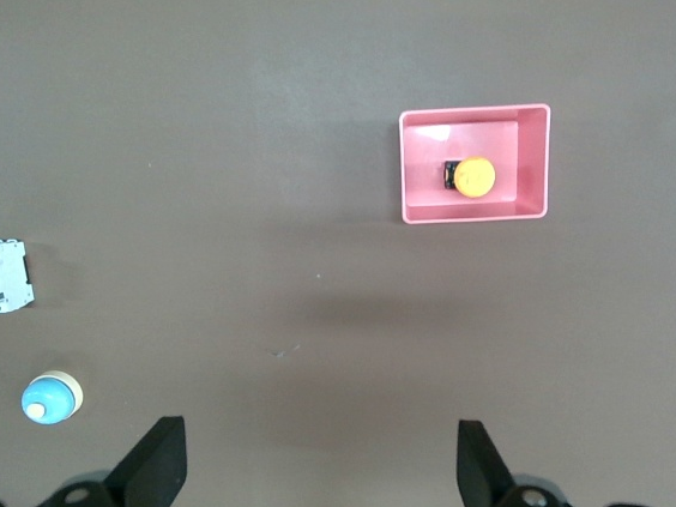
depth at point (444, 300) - 55 centimeters
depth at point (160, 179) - 54 centimeters
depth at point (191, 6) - 50 centimeters
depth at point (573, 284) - 54 centimeters
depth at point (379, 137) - 52 centimeters
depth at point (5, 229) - 56 centimeters
